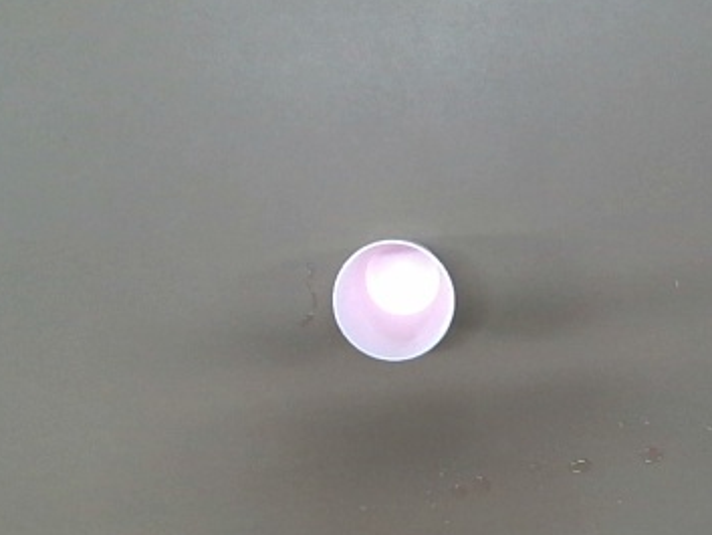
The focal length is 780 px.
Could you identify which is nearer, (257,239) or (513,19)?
(513,19)

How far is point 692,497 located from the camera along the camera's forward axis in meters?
0.57

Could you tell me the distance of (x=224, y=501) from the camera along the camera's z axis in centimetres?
61.0

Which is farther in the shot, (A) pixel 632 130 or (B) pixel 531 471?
(B) pixel 531 471

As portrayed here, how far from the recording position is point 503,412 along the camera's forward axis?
57.3 centimetres

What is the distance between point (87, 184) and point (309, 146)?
16.3 cm

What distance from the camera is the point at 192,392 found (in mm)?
598

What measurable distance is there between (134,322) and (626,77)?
394 millimetres

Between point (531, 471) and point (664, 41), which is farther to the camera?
point (531, 471)

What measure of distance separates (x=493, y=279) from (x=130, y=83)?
29.1 centimetres

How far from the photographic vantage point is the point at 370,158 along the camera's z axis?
553mm

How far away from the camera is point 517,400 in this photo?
570 mm

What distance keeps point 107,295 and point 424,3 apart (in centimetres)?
31.0

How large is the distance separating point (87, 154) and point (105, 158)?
0.01m

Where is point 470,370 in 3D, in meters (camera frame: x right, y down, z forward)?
(0.085, 0.076, 0.571)

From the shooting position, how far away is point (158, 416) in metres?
0.60

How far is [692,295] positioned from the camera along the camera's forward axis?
542 mm

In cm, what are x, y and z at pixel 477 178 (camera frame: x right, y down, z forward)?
(8.6, -6.2, 54.6)

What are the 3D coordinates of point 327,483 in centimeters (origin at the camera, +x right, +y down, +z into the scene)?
(-2.1, 16.4, 59.8)

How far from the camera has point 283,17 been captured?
0.54 metres

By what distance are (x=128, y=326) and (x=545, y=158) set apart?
0.33 meters
